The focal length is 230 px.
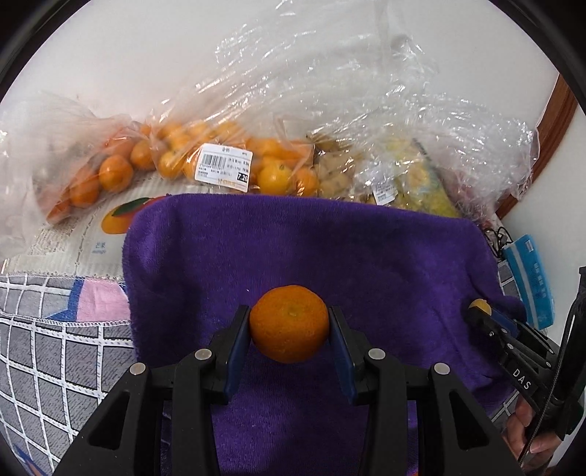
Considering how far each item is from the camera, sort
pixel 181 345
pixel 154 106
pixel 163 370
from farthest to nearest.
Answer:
pixel 154 106 > pixel 181 345 > pixel 163 370

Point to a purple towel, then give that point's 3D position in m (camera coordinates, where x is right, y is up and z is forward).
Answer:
(293, 249), at (0.003, 0.004, 0.173)

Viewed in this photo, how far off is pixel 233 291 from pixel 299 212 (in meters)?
0.074

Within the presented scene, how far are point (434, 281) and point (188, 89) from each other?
30.8 cm

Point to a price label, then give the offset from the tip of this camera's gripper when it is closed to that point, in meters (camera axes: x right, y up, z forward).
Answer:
(223, 167), offset (-0.057, 0.111, 0.052)

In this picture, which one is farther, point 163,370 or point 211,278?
point 211,278

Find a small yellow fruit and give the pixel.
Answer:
(481, 306)

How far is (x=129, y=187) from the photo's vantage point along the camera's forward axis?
0.613 ft

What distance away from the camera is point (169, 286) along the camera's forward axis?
0.122 m

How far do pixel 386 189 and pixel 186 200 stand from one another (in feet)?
0.599

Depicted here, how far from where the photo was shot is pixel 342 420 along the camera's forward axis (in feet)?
0.379

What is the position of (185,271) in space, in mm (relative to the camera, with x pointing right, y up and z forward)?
(-69, -12, 140)

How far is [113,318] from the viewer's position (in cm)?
12.0

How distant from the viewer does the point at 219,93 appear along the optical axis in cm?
16.0

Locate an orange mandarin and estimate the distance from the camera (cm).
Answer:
(289, 323), 9.9 cm

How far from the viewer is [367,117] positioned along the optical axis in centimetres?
19.2

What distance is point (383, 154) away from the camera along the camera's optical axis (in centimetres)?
20.3

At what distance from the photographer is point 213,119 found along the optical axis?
17.7 centimetres

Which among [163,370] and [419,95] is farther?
[419,95]

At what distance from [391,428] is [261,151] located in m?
0.202

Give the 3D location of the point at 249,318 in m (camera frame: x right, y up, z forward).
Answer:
(-0.019, -0.032, 0.107)
